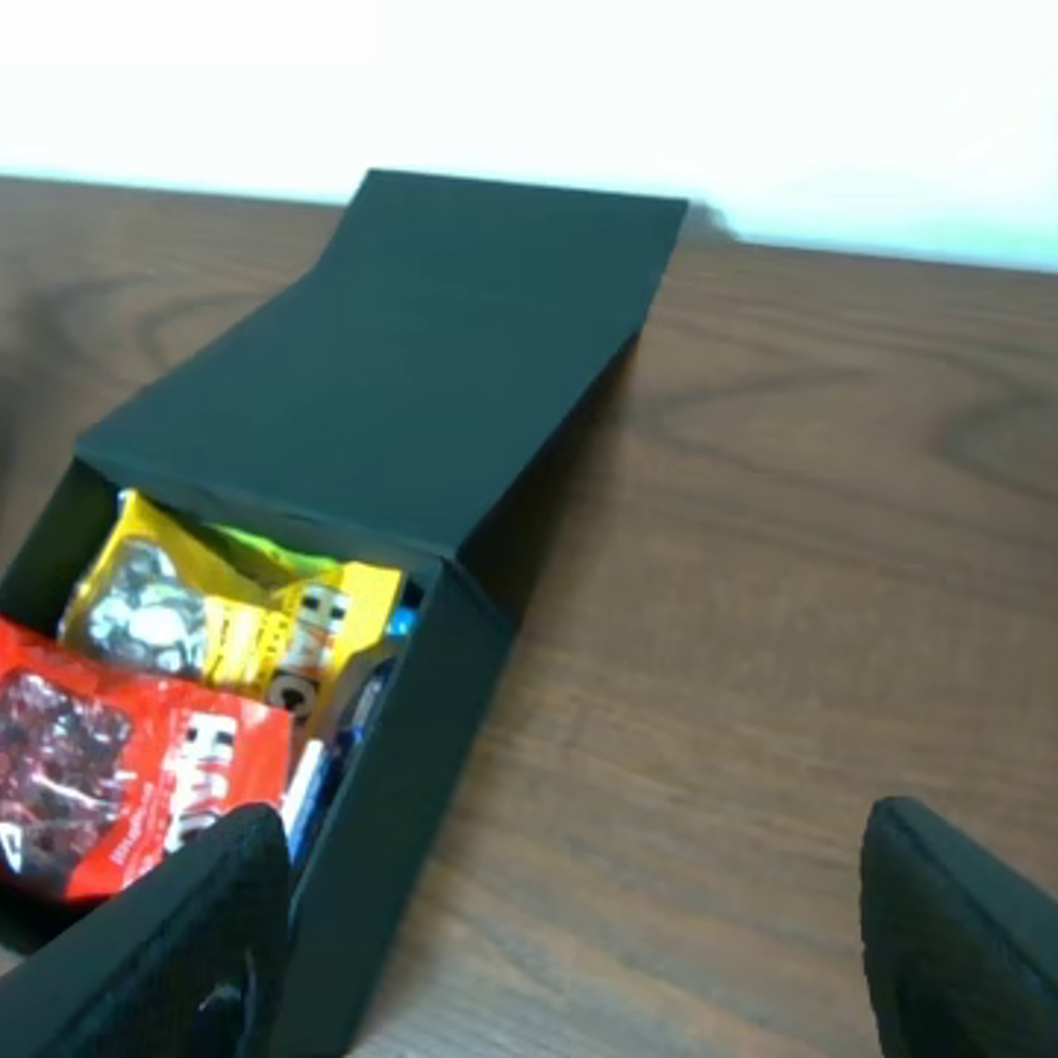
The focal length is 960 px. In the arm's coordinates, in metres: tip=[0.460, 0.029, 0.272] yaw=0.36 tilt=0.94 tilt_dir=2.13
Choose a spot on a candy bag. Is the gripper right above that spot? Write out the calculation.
Candy bag: at (116, 753)
Where the gripper would land: (770, 980)
Gap right in the image ~ -0.231 m
Gap up in the image ~ 0.074 m
Image right, in the arm's axes = (cos(yaw), sin(yaw)) = (cos(0.36), sin(0.36)) = (0.936, 0.352)
Image up, in the arm's axes = (-sin(yaw), cos(yaw)) = (-0.352, 0.936)
Move = gap right * image right + gap up * image up = -0.231 * (0.936, 0.352) + 0.074 * (-0.352, 0.936) = (-0.242, -0.012) m
Goal = tip + move = (0.460, 0.029) + (-0.242, -0.012) = (0.218, 0.017) m
Length of the move = sqrt((-0.242)**2 + (-0.012)**2) = 0.242 m
Lined up (within 0.02 m)? 0.242 >= 0.02, so no
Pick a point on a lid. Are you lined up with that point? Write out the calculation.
Lid: at (371, 407)
Where the gripper would land: (770, 980)
Gap right in the image ~ -0.150 m
Gap up in the image ~ 0.229 m
Image right, in the arm's axes = (cos(yaw), sin(yaw)) = (cos(0.36), sin(0.36)) = (0.936, 0.352)
Image up, in the arm's axes = (-sin(yaw), cos(yaw)) = (-0.352, 0.936)
Move = gap right * image right + gap up * image up = -0.150 * (0.936, 0.352) + 0.229 * (-0.352, 0.936) = (-0.221, 0.162) m
Goal = tip + move = (0.460, 0.029) + (-0.221, 0.162) = (0.239, 0.191) m
Length of the move = sqrt((-0.221)**2 + 0.162**2) = 0.274 m
Lined up (within 0.02 m)? 0.274 >= 0.02, so no
